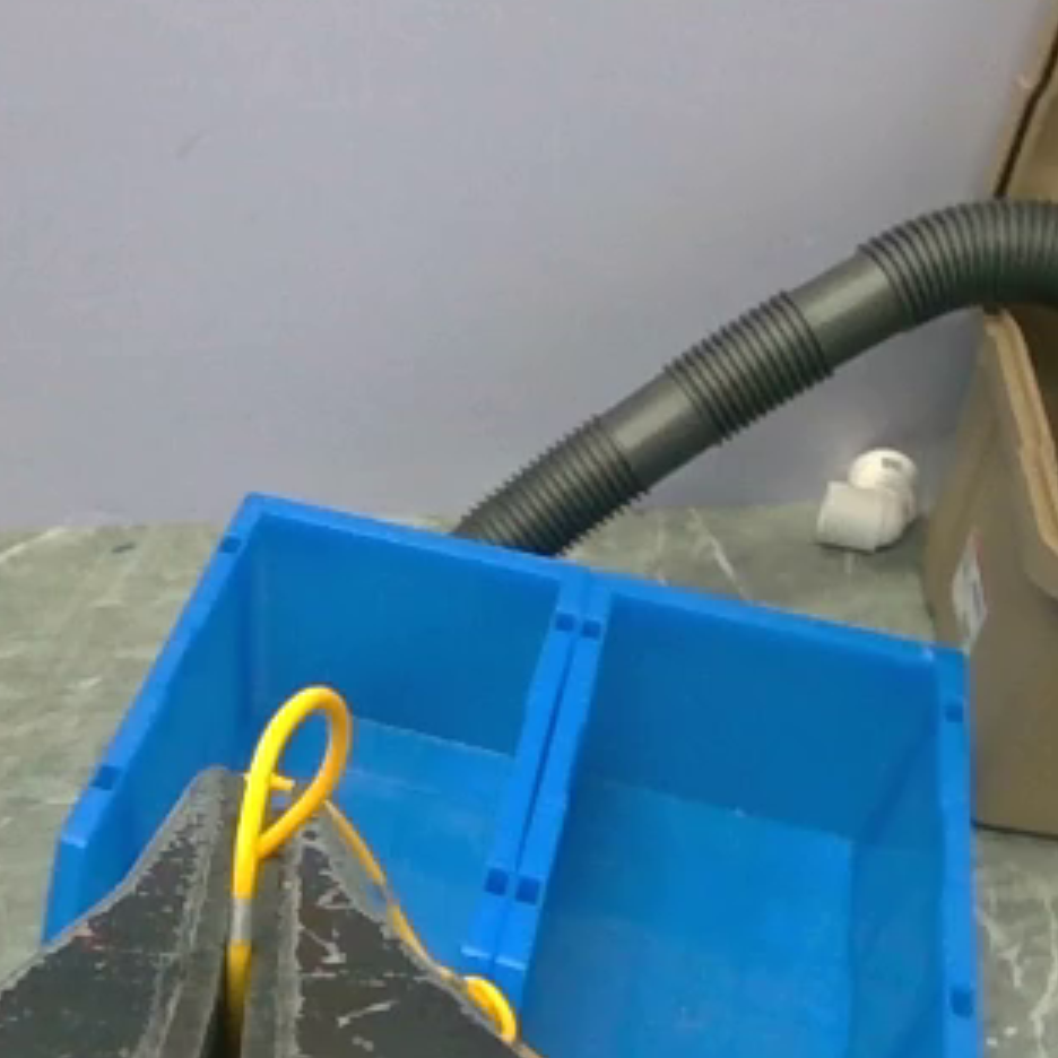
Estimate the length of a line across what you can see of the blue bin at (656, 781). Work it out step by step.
Actual span ~ 30.1 cm
Opposite edges: (125, 721), (972, 915)
Span in pixels = sqrt((972 - 125)**2 + (915 - 721)**2) = 869 px
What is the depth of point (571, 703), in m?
0.552
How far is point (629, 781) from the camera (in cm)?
66.5
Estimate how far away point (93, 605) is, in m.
0.761
